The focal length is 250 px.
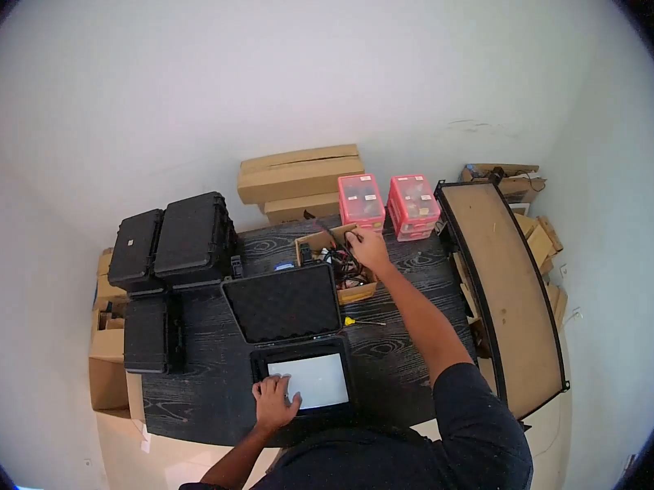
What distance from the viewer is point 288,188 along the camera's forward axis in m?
1.076

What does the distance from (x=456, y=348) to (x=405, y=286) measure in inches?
7.03

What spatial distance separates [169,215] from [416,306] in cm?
76.9

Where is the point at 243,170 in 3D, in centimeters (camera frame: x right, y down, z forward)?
(-39.1, -35.4, 110.5)

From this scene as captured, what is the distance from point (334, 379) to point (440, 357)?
0.331 metres

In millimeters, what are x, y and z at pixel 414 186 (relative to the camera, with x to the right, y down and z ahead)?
(301, -201, 811)

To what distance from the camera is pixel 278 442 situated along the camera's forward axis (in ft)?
1.862

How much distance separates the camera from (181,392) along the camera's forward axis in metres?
0.621

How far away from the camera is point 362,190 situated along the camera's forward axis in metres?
0.857

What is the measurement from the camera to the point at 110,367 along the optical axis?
80.2 cm

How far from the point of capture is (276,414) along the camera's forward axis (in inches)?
20.46

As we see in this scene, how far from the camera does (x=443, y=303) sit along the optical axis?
776 millimetres

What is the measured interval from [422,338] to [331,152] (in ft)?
3.078

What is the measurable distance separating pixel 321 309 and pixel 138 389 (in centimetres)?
80.4

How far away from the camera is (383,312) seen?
2.553 feet

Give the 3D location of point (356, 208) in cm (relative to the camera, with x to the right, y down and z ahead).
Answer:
(9.4, -11.5, 78.5)

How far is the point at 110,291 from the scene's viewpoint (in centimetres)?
125.1

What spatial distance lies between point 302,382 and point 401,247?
0.562m
